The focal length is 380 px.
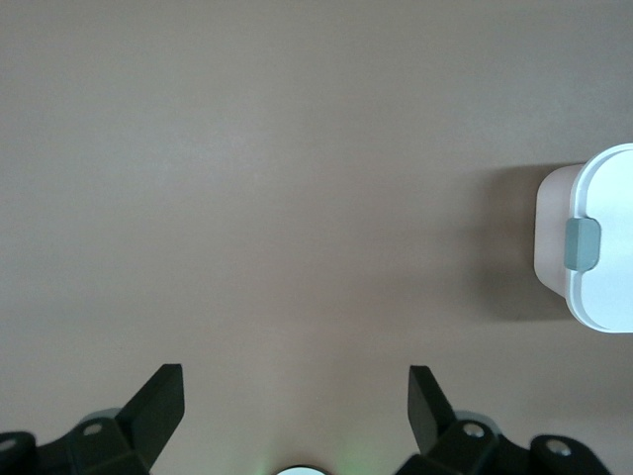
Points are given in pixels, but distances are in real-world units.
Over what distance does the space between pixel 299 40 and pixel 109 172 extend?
0.37 m

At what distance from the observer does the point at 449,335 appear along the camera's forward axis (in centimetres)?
64.9

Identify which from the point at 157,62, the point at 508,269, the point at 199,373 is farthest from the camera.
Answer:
the point at 199,373

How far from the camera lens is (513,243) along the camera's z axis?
622 millimetres

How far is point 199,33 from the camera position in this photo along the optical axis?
58.1cm

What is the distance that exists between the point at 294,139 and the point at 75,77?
35.5cm

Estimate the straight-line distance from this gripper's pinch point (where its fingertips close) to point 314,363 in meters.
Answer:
0.52

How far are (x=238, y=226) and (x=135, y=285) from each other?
0.21m

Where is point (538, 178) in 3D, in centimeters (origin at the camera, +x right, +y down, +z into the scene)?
(34.8, -10.0, 60.5)

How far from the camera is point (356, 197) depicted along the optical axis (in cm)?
61.6

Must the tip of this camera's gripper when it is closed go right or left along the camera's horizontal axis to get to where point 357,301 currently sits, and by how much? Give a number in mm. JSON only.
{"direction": "right", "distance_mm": 74}

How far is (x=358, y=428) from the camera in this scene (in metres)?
0.68

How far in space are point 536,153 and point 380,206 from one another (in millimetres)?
258

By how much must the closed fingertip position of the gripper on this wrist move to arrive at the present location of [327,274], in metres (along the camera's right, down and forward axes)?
(0.024, -0.008, 0.472)

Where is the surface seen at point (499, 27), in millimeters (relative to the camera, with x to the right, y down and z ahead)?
(271, -323, 571)

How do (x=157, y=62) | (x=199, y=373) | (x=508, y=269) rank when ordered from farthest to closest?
(x=199, y=373) > (x=508, y=269) > (x=157, y=62)

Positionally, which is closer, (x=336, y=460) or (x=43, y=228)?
(x=43, y=228)

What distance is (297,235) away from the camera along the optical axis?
2.059 ft

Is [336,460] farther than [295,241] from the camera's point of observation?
Yes

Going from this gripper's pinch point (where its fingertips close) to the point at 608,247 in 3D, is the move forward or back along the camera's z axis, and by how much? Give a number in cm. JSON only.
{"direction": "forward", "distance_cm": 30.1}

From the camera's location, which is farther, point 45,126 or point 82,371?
point 82,371

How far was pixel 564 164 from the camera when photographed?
60.1 cm

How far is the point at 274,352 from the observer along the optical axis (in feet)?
2.17

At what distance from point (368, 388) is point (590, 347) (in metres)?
0.39

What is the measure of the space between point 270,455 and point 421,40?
74.5 cm

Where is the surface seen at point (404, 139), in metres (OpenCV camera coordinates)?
(0.132, -0.161, 0.600)

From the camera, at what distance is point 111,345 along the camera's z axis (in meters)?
0.67
